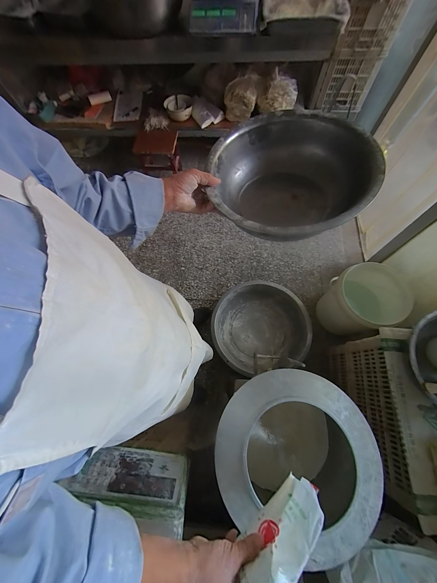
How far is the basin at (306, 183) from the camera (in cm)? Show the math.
Endpoints: (205, 169), (386, 169)
Physical size ≈ 39.5 cm
Apparent size = 386 - 205 = 181 px
Focal length ≈ 210 px
Depth = focal length × physical size / apparent size = 210 × 39.5 / 181 = 45.8 cm
